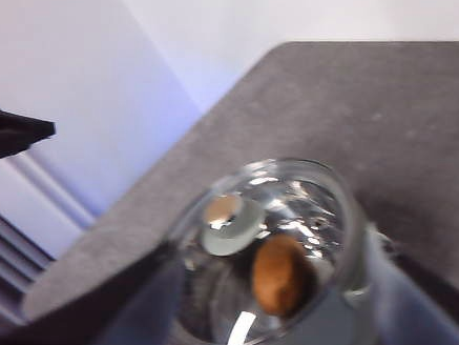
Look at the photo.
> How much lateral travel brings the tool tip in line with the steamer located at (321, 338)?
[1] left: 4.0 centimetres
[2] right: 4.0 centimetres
2
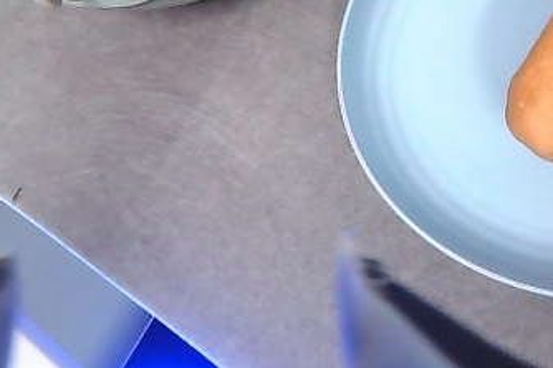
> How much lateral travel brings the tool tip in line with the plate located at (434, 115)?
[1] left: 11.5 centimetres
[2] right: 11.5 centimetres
2
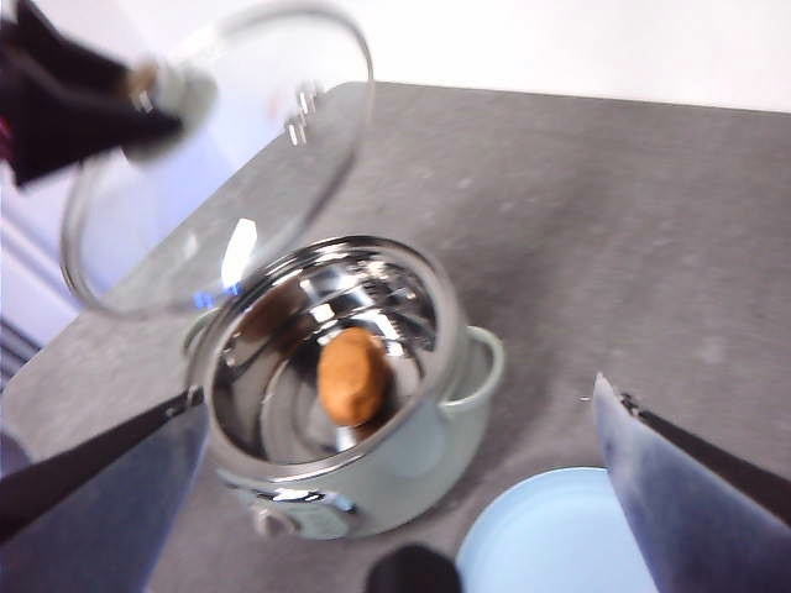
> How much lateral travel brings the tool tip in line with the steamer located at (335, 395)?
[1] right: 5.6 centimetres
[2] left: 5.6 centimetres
2
